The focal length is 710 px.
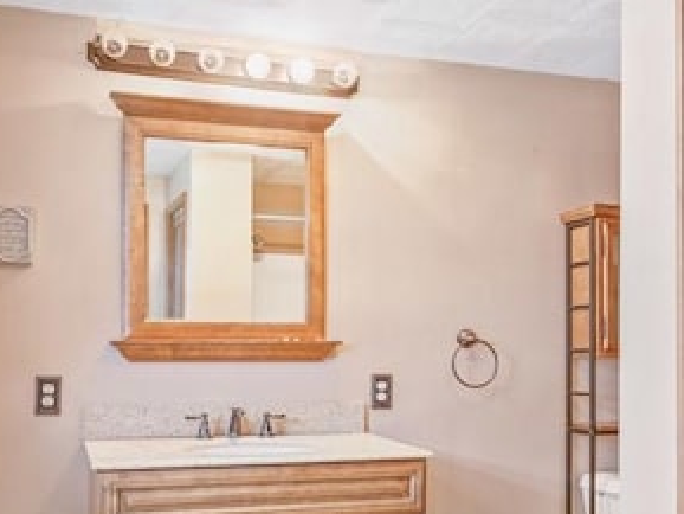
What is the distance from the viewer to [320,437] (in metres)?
2.42

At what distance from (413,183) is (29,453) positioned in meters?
1.66

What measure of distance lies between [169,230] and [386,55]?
105 cm

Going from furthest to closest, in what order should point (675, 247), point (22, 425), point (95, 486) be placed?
point (22, 425) → point (95, 486) → point (675, 247)

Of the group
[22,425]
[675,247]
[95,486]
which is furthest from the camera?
[22,425]

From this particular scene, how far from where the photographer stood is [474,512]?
105 inches

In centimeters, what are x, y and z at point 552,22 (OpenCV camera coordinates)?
(66, -75, 264)

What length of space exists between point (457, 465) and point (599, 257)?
91 cm

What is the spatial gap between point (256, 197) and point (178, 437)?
33.9 inches

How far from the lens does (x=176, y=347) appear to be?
7.43ft

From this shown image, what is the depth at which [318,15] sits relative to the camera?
246cm

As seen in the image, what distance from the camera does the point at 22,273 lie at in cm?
213

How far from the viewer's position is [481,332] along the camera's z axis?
2.80 m

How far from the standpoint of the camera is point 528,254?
2920 millimetres

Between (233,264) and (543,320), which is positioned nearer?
(233,264)

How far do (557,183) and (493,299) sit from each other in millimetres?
534

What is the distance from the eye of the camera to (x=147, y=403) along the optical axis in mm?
2231

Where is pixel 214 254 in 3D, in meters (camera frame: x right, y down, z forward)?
(-0.44, -0.01, 2.39)

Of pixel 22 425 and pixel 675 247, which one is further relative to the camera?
pixel 22 425

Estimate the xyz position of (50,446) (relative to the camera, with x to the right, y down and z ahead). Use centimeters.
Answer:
(-93, 60, 209)

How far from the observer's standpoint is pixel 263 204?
8.13 ft

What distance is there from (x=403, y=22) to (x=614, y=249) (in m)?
1.13

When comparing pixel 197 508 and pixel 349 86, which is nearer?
pixel 197 508
